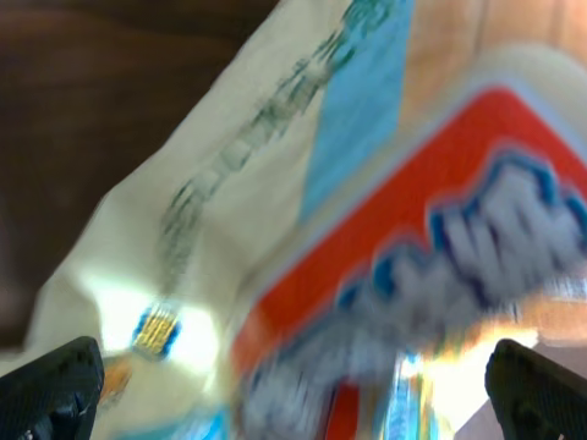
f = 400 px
Input: Find the distance between the surface at (170, 88) and the camera. In m, please.
Output: 0.091
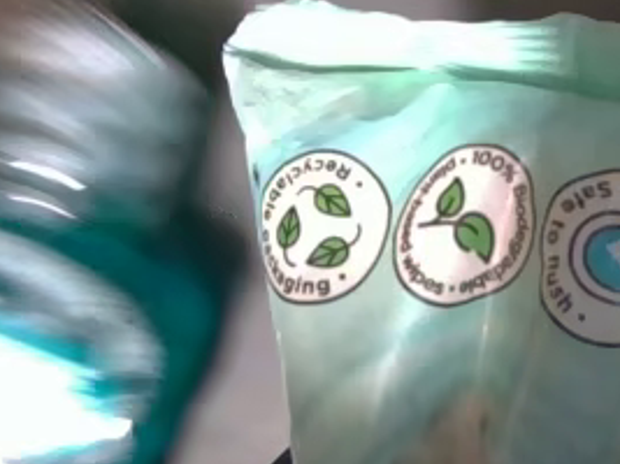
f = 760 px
Input: Find the distance between the surface at (119, 404) and the camera. In m, please.
Output: 0.151
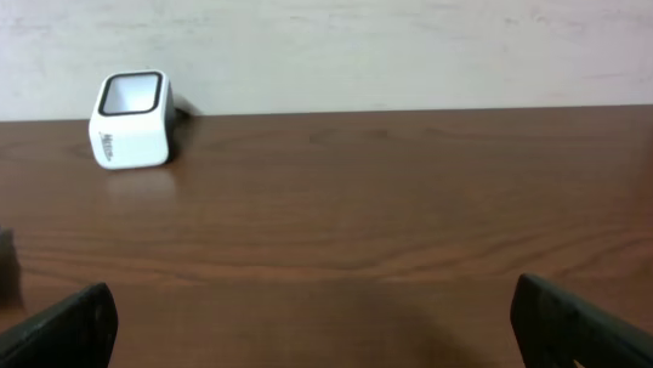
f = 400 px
Input: Find the distance between the surface at (132, 326) and the camera. In m, please.
Output: 0.277
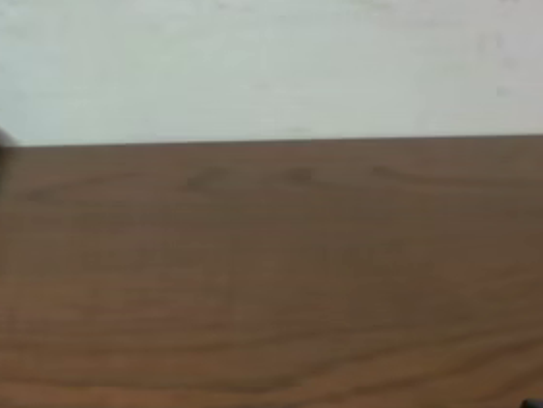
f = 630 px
Input: Find the distance between the surface at (526, 202) and the camera. In m, please.
Output: 0.507
